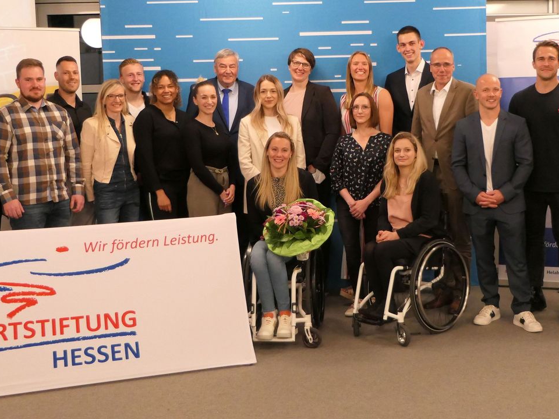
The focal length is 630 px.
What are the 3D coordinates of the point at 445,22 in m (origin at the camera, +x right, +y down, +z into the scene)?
(1.38, -1.56, 5.18)

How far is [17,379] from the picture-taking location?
3.14m

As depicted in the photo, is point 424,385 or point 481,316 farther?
point 481,316

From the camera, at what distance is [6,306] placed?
320 centimetres

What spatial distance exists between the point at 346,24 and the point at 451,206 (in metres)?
1.83

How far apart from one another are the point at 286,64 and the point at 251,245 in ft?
6.37

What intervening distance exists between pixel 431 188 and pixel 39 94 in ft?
8.50

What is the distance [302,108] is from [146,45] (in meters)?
1.51

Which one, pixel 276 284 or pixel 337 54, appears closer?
pixel 276 284

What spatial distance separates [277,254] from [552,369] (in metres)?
1.64

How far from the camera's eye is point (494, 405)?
9.05 feet

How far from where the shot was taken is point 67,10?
6.50 meters

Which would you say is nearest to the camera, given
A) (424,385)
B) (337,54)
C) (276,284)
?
(424,385)

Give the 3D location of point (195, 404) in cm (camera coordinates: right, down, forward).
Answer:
(-38, 90, 290)

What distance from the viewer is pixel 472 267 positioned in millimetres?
5336

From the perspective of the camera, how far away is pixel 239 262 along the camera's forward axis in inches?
142

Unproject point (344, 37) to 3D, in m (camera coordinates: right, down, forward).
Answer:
(0.54, -1.44, 5.23)

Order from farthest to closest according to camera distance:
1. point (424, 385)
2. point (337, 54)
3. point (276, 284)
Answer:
point (337, 54) → point (276, 284) → point (424, 385)

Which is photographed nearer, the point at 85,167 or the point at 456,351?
the point at 456,351

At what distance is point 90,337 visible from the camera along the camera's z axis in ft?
10.7

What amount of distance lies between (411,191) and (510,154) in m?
0.68

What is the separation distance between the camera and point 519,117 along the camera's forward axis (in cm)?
404

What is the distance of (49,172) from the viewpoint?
13.3ft
